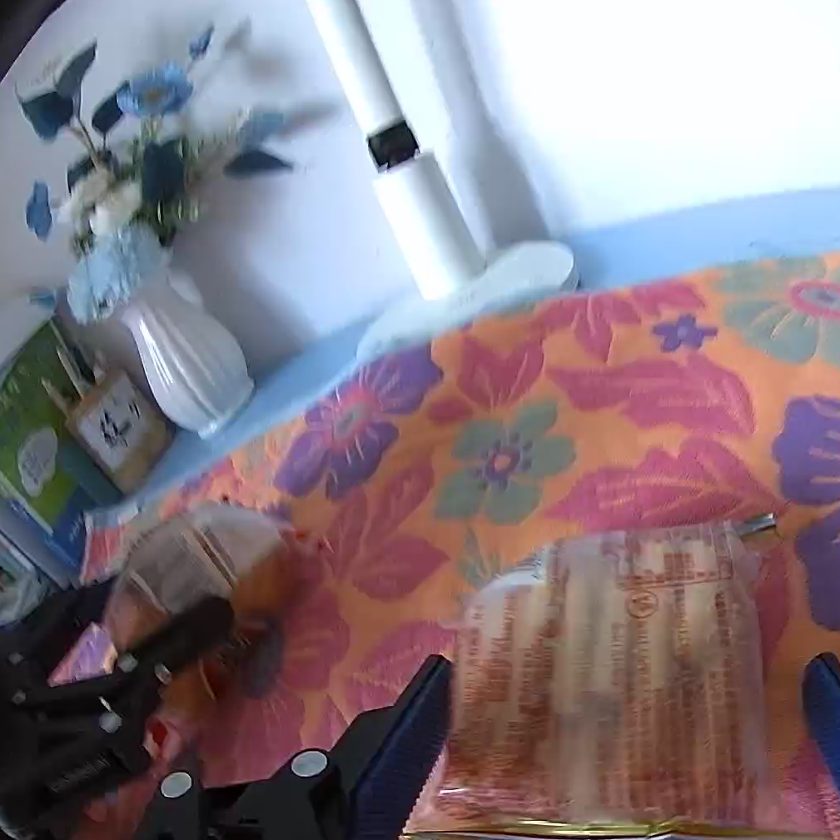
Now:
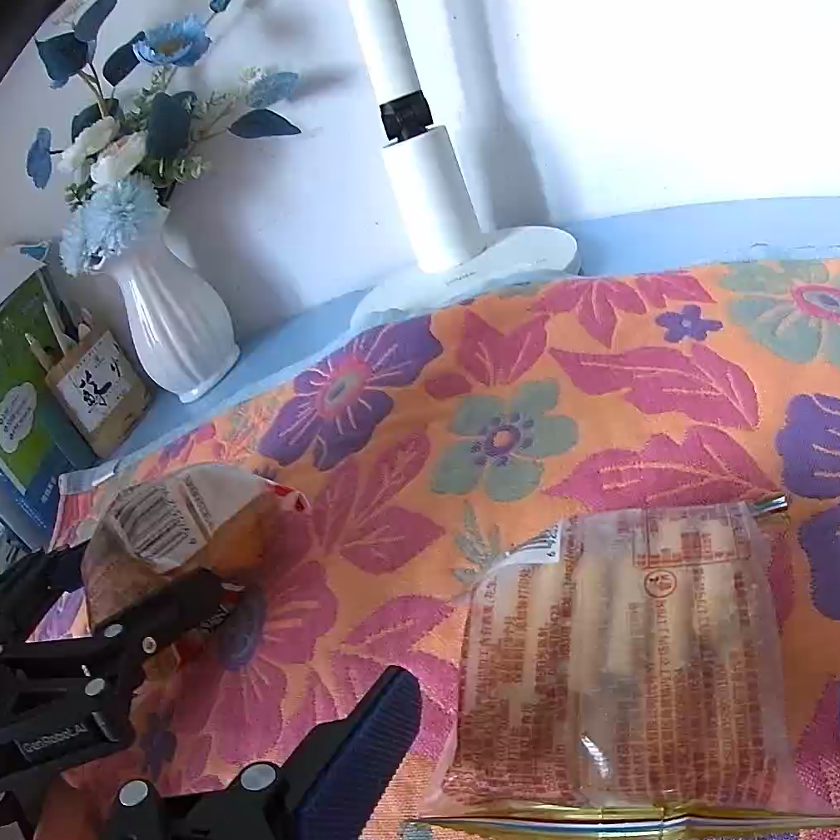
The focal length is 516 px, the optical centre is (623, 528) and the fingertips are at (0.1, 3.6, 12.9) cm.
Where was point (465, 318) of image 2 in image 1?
[464, 343]
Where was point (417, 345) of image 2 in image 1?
[419, 372]
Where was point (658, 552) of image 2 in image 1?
[641, 573]
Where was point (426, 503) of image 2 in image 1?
[431, 530]
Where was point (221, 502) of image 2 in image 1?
[238, 546]
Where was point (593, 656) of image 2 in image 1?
[576, 676]
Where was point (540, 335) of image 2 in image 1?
[537, 354]
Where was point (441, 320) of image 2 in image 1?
[441, 347]
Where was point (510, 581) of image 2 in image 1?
[497, 603]
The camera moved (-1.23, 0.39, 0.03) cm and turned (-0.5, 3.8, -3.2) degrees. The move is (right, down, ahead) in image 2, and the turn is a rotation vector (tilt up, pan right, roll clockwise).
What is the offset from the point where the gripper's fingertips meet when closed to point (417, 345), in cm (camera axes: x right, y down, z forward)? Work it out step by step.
Match in image 1: (419, 372)
Lens distortion: too large to triangulate
Depth ≈ 23.4 cm
Right of the camera ≈ -10.4 cm
Down from the camera ≈ -9.3 cm
Offset = (right, down, depth) − fingertips = (-10.4, -9.3, 23.4) − (0.1, 3.6, 12.9) = (-10.5, -12.9, 10.5) cm
Between the fingers? no
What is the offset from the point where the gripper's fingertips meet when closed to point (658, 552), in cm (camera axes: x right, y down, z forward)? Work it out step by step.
Match in image 1: (641, 573)
Lens distortion: small
Corrected for the turn = (641, 573) rotated by (0.5, -3.8, 3.2) degrees = (604, 568)
Disparity in x = 604 − 658 = -54 px
Pixels from centre = 604 − 623 = -19 px
Depth = (focal length × move right − pixels from centre × move ahead) ÷ disparity = (516 × (-1.23) − (-19) × 0.03) ÷ (-54) = (-634.68 − (-0.57)) ÷ (-54) = -634.11 ÷ (-54) = 11.7 cm
Right of the camera = (x − centre x) × depth ÷ focal length = (658 − 623) × 11.7 ÷ 516 = 0.8 cm
Down from the camera = (y − centre y) × depth ÷ focal length = (552 − 528) × 11.7 ÷ 516 = 0.5 cm
Offset = (right, down, depth) − fingertips = (0.8, 0.5, 11.7) − (0.1, 3.6, 12.9) = (0.7, -3.1, -1.2) cm
Between the fingers? no
